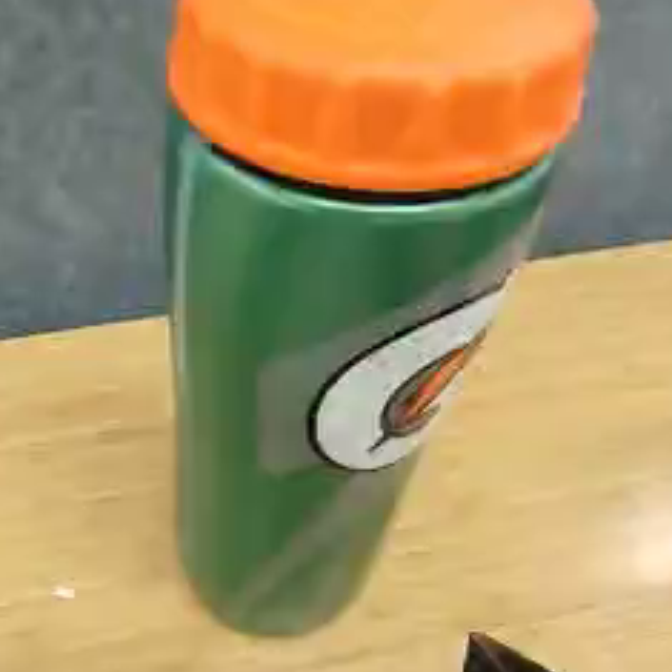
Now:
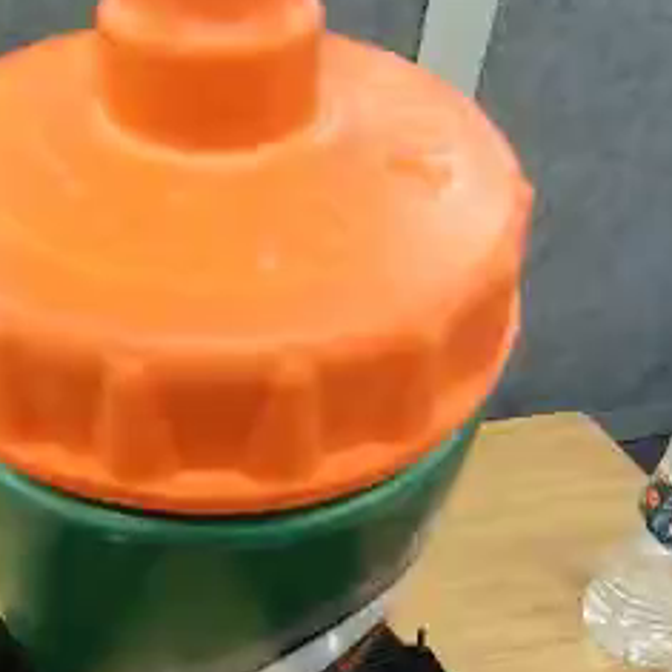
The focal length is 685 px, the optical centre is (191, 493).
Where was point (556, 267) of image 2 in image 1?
out of view
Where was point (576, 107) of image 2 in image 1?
out of view
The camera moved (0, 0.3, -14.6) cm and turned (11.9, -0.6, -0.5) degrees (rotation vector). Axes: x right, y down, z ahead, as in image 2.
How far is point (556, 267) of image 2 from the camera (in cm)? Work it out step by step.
Match in image 1: out of view, so can't triangulate
Depth: about 49.8 cm
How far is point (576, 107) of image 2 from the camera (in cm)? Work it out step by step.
Match in image 1: out of view, so can't triangulate
Depth: about 41.8 cm
